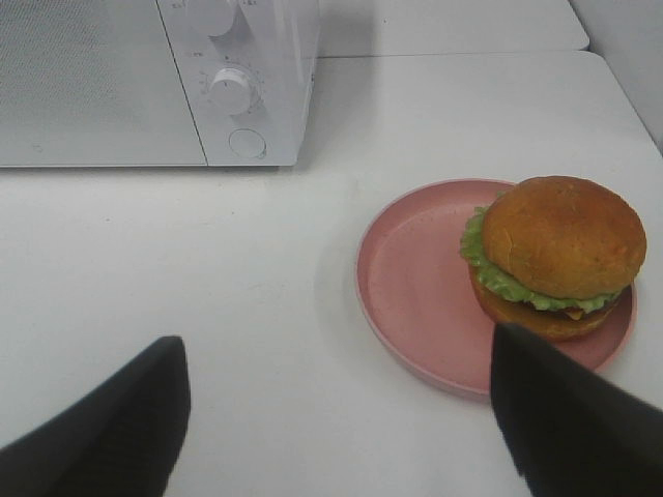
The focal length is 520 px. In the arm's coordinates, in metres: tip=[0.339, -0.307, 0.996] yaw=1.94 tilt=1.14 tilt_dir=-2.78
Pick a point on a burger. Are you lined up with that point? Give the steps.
Burger: at (559, 254)
Going straight down, the gripper lands: below the image
Gap right in the image: about 0.144 m
Gap up in the image: about 0.164 m
Image right, in the arm's axes = (cos(yaw), sin(yaw)) = (cos(1.94), sin(1.94)) = (-0.361, 0.933)
Image up, in the arm's axes = (-sin(yaw), cos(yaw)) = (-0.933, -0.361)
Move = gap right * image right + gap up * image up = 0.144 * (-0.361, 0.933) + 0.164 * (-0.933, -0.361) = (-0.205, 0.075) m
Target = tip + move = (0.339, -0.307) + (-0.205, 0.075) = (0.134, -0.232) m
Distance to move = sqrt((-0.205)^2 + 0.075^2) = 0.218 m
Lined up (within 0.02 m)? 0.218 >= 0.02, so no
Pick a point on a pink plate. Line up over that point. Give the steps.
Pink plate: at (414, 281)
Going straight down, the gripper lands: below the image
Gap right in the image: about 0.072 m
Gap up in the image: about 0.216 m
Image right, in the arm's axes = (cos(yaw), sin(yaw)) = (cos(1.94), sin(1.94)) = (-0.361, 0.933)
Image up, in the arm's axes = (-sin(yaw), cos(yaw)) = (-0.933, -0.361)
Move = gap right * image right + gap up * image up = 0.072 * (-0.361, 0.933) + 0.216 * (-0.933, -0.361) = (-0.228, -0.011) m
Target = tip + move = (0.339, -0.307) + (-0.228, -0.011) = (0.111, -0.318) m
Distance to move = sqrt((-0.228)^2 + (-0.011)^2) = 0.228 m
Lined up before the move (within 0.02 m)? 0.228 >= 0.02, so no
